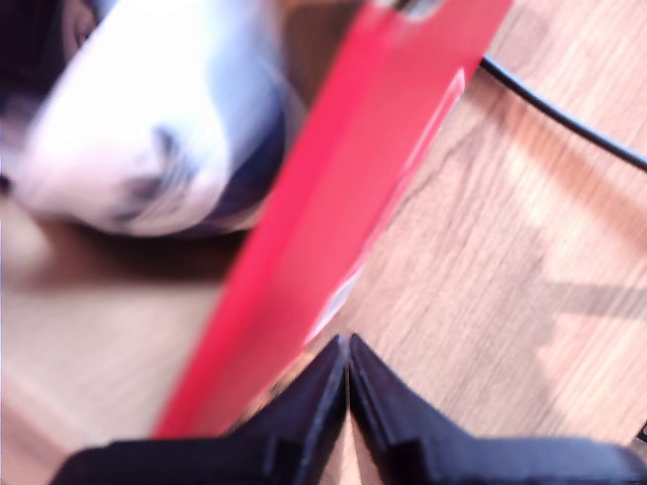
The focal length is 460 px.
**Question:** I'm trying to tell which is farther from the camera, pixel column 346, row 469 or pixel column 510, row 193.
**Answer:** Pixel column 346, row 469, it's more distant.

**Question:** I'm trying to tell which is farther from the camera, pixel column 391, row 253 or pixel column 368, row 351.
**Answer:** Pixel column 391, row 253, it's more distant.

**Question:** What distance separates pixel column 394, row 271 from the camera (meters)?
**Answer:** Maybe 0.179 m.

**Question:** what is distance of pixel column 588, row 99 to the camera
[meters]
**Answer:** Its depth is about 0.153 m.

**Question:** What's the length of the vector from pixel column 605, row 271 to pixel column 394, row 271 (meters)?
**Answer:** Close to 0.072 m.

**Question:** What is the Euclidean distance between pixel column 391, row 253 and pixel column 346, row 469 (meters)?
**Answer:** Approximately 0.095 m.

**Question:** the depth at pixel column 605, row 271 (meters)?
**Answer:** The depth is 0.157 m.

